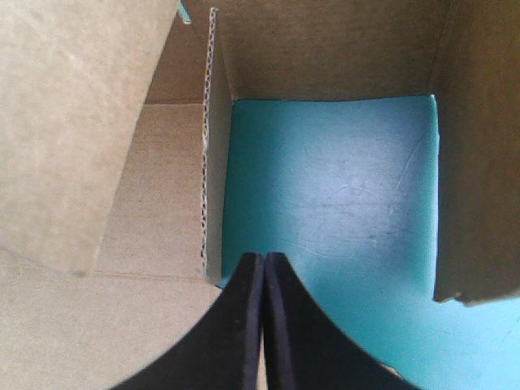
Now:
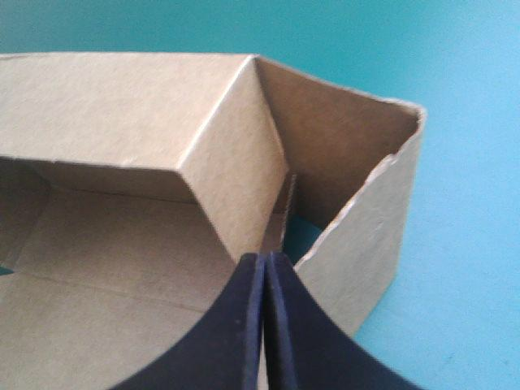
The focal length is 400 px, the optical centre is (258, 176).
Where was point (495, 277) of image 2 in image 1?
out of view
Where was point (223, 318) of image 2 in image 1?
on the gripper
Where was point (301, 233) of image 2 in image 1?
[249, 134]
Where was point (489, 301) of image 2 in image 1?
out of view
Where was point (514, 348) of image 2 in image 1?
out of view
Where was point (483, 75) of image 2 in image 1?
out of view
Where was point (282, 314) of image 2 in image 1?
on the gripper
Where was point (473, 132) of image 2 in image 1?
out of view
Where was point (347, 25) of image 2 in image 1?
out of view
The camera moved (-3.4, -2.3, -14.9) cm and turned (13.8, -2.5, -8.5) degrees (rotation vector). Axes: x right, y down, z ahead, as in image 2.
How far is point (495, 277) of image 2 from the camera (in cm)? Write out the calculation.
Match in image 1: out of view, so can't triangulate
Depth by eye ≈ 31.5 cm
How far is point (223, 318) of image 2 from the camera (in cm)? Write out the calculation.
Match in image 1: it moves with the camera, so can't triangulate
Depth by eye ≈ 8.2 cm
